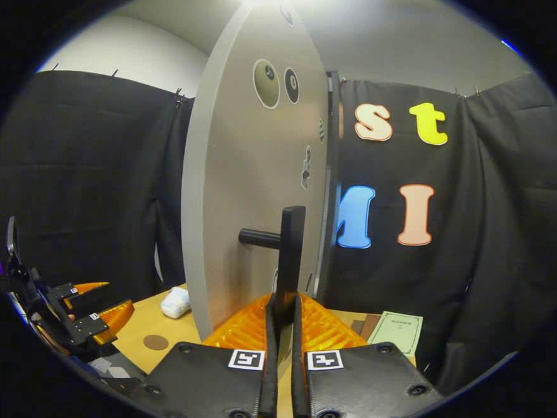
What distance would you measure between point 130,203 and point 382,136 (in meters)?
1.580

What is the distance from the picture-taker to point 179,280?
1.080m

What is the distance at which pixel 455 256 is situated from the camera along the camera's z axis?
0.716 meters

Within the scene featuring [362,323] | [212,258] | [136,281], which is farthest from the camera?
[136,281]

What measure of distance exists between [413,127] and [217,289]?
45.42 inches

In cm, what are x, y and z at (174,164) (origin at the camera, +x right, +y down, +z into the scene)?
(-63.7, -30.4, 109.0)

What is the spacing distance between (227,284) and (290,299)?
0.042 meters

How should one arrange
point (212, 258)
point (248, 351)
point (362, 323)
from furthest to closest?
point (362, 323)
point (212, 258)
point (248, 351)

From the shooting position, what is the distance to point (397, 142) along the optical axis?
85.0 cm

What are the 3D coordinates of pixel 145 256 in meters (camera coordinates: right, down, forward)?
(-0.902, 0.363, 1.115)

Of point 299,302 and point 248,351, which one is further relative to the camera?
point 299,302

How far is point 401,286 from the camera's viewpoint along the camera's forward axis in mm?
843

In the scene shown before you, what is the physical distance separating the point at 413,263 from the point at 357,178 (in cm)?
57.6

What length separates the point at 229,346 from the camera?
7.7 cm

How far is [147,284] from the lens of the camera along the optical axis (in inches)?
44.41

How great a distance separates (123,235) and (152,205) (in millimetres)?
336

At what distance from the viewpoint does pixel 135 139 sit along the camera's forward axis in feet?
3.368

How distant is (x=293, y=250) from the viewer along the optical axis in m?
0.114

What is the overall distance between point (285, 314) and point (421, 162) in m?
1.051

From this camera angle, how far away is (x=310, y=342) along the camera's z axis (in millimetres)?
80

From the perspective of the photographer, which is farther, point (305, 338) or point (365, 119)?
point (365, 119)

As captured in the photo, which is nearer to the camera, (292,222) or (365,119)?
(292,222)

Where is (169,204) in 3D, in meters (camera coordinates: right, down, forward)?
(-0.648, -0.030, 1.081)
